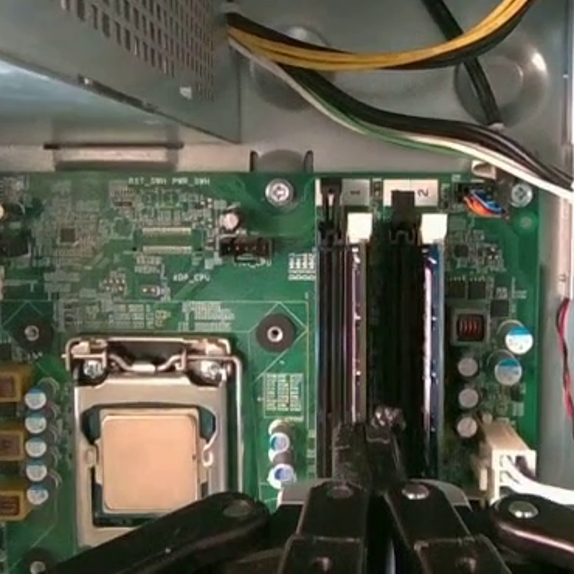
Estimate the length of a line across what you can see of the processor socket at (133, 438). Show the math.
True size ≈ 5.0 cm
Edge pixels: (75, 442), (239, 432)
Apparent size = √((239 - 75)² + (442 - 432)²) = 164 px
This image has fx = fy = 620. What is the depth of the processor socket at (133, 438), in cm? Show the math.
Depth = focal length × true size / apparent size = 620 × 5.0 / 164 = 18.9 cm
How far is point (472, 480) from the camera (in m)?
0.178
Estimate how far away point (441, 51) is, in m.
0.154
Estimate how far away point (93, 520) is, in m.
0.187
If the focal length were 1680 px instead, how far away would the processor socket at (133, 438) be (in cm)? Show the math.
Depth = focal length × true size / apparent size = 1680 × 5.0 / 164 = 51.2 cm
